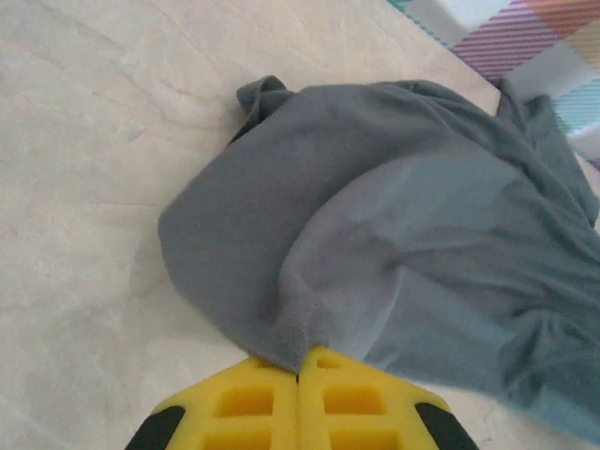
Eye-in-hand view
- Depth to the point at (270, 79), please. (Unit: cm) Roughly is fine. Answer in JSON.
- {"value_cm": 27}
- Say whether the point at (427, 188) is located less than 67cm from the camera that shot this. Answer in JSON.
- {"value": true}
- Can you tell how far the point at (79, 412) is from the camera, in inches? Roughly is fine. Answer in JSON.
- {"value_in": 7}
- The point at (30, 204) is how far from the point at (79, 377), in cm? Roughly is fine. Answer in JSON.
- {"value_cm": 10}
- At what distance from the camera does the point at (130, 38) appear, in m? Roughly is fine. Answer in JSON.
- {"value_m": 0.25}
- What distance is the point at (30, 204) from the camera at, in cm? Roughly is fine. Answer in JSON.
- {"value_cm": 20}
